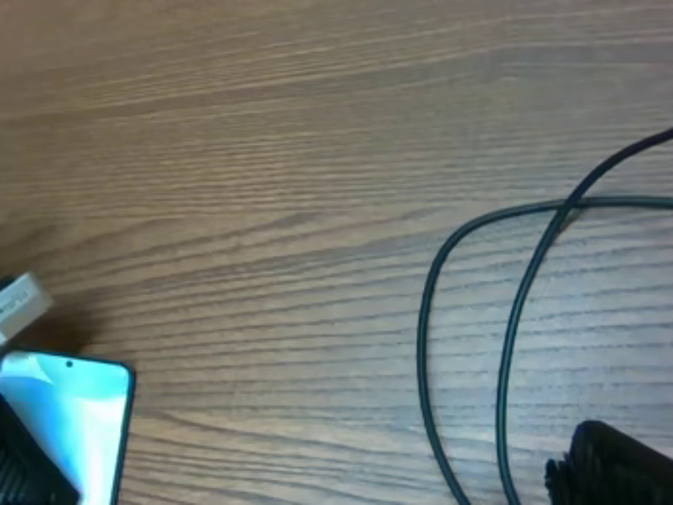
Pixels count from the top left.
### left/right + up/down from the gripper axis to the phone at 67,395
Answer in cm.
Left: 11.8 cm; down: 17.0 cm.

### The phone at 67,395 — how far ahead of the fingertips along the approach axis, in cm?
Approximately 21.5 cm.

